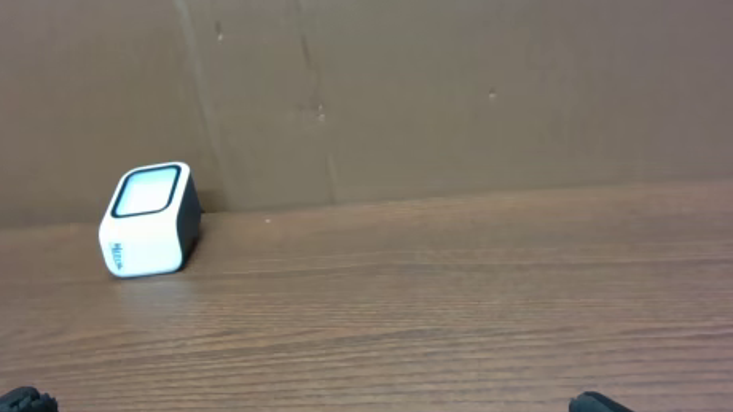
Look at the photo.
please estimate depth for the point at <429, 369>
Approx. 364mm
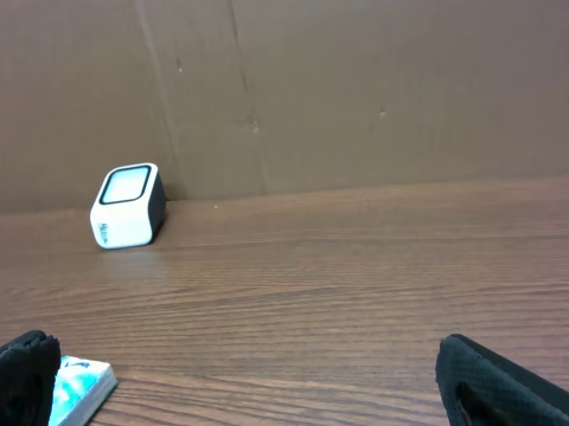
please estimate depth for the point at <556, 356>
Approx. 301mm
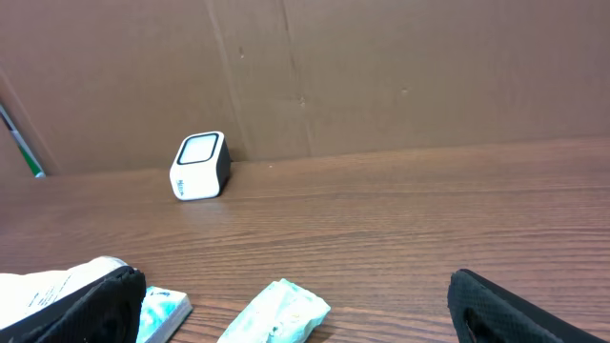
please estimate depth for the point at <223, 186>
Approx. 604mm
